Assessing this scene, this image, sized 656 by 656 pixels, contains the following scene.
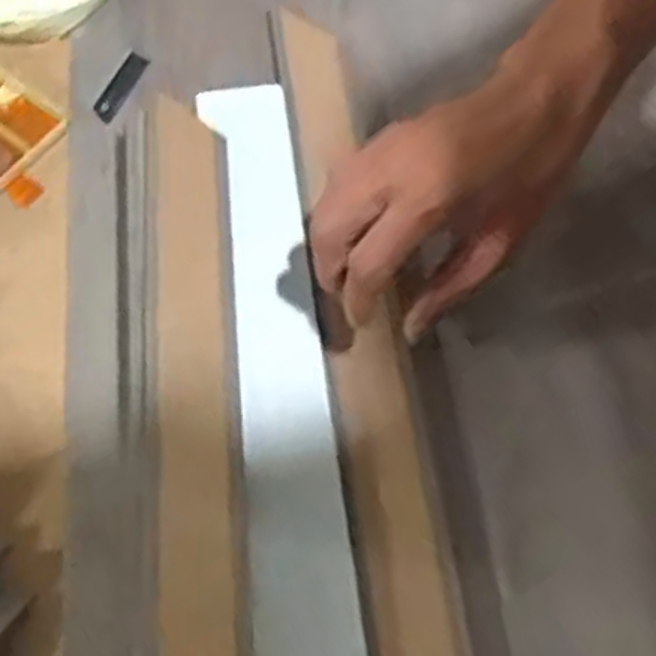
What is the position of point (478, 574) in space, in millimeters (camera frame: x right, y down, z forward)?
(66, 109, 490)

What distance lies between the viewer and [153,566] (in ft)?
1.50

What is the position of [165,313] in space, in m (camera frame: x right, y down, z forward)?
(-0.080, -0.007, 0.494)

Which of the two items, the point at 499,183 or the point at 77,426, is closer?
the point at 499,183

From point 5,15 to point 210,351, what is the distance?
0.30 meters

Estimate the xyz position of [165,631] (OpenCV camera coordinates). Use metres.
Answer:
(-0.070, 0.127, 0.439)

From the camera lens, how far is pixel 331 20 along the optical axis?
640 mm

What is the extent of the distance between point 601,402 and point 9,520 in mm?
299

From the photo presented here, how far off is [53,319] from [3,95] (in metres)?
0.17

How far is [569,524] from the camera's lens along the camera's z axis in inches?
19.80

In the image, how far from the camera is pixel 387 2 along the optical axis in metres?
0.65

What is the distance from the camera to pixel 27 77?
24.48 inches

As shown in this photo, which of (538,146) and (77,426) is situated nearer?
(538,146)

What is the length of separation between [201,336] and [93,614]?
136mm

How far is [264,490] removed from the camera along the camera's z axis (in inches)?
18.56

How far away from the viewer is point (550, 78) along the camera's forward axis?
462mm

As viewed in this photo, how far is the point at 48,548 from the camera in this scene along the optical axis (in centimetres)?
49.1

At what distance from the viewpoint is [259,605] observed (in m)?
0.45

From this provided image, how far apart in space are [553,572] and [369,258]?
16.4cm

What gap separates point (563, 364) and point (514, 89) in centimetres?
14.9
